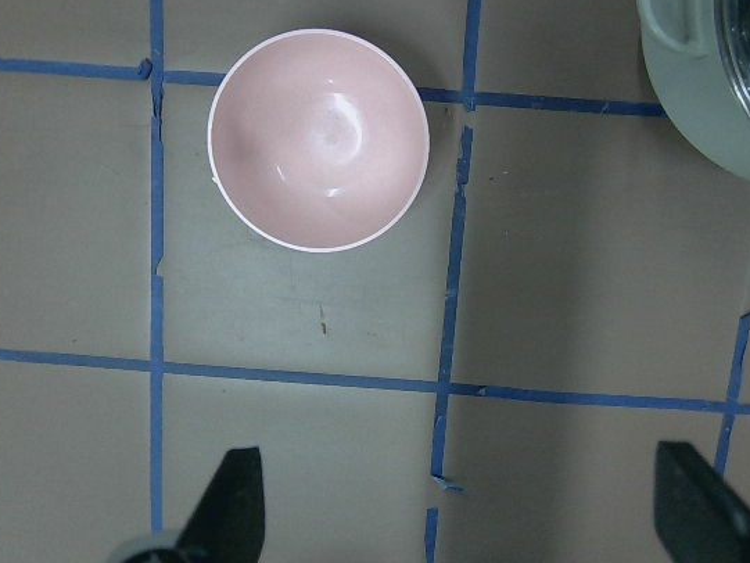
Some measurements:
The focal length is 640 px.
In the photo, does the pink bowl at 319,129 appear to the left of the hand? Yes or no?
Yes.

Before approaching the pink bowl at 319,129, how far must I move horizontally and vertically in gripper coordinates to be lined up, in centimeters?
Left by 7.7 centimeters, up by 10.0 centimeters.

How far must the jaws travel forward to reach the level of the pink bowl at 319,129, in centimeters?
Roughly 34.1 centimeters.

